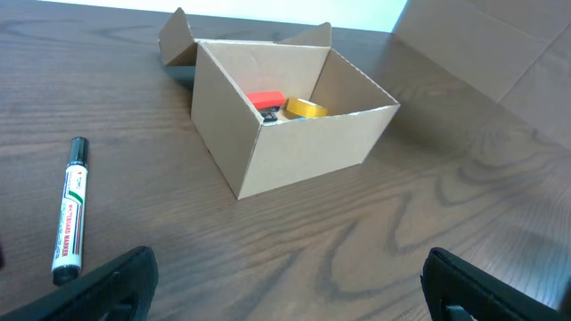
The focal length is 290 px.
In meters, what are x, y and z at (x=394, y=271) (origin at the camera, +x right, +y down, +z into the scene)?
(0.107, 0.110, 0.288)

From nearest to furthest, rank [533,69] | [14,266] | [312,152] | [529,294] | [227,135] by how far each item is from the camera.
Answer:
1. [14,266]
2. [227,135]
3. [312,152]
4. [529,294]
5. [533,69]

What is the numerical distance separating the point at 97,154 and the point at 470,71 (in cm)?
93.9

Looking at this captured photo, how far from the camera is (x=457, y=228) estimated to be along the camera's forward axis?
1.198 feet

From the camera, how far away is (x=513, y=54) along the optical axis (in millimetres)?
750

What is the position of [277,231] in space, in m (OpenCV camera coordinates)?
(-0.010, 0.068, 0.280)

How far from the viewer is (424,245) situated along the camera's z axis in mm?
326

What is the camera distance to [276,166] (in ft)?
0.921

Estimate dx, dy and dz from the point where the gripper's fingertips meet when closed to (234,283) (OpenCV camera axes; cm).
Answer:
(-4.2, 6.5, 13.6)

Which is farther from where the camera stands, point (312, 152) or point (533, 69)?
point (533, 69)

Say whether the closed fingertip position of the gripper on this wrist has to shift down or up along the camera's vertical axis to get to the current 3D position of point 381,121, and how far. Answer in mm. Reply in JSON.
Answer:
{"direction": "up", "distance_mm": 79}

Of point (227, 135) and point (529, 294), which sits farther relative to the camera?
point (529, 294)

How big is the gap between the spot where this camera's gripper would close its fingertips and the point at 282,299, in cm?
16.0

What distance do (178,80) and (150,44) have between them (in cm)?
10.9

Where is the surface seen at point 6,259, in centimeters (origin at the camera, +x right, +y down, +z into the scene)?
(-19.2, 6.7, 19.6)

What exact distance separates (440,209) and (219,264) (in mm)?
297

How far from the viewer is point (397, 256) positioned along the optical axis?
30.3 centimetres

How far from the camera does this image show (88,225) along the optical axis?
22.9 cm

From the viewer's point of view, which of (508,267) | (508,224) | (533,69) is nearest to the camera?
(508,267)

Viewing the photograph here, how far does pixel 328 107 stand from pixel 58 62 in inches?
13.94

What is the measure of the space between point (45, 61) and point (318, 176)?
1.191ft

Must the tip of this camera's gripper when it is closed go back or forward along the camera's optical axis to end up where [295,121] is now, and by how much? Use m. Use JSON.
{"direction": "forward", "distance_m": 0.145}

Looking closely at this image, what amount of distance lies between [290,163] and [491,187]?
1.213ft

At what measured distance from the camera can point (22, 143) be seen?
262 mm

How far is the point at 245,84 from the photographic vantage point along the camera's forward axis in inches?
14.39

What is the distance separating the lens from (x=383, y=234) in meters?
0.319
